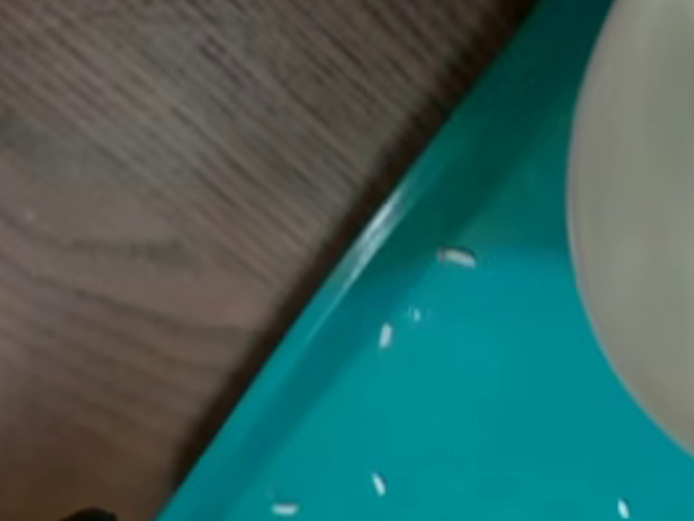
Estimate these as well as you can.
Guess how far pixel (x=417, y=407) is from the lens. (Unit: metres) 0.188 metres
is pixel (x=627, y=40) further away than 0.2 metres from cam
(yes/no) no
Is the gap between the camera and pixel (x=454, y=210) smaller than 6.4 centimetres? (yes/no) no
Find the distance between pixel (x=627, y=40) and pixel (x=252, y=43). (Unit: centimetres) 7.9 centimetres
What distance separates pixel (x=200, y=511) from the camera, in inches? 8.4 inches
